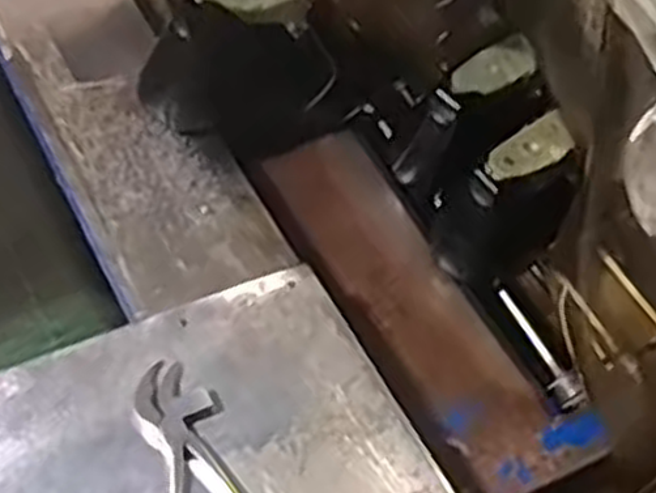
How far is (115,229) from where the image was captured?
716mm

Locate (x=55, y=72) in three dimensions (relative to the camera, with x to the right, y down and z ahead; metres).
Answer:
(-0.228, -0.145, 0.808)

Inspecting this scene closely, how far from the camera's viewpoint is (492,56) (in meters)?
0.82

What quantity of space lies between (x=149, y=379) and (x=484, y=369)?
0.29 m

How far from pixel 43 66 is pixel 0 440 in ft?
1.13

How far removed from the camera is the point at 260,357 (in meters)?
0.66

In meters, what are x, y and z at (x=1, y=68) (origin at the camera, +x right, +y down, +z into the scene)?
(-0.276, -0.150, 0.817)

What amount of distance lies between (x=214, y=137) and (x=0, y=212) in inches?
7.17

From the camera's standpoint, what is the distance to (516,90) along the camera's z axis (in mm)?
819

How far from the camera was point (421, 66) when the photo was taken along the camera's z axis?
0.92 meters

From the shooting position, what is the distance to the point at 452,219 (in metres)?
0.79

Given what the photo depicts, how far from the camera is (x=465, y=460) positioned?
27.89 inches

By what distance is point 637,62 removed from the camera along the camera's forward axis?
0.53 m

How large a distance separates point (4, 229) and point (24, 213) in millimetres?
19

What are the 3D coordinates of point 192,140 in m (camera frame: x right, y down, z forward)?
(-0.110, -0.085, 0.785)

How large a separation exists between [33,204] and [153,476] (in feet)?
0.82

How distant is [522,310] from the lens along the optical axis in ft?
2.71
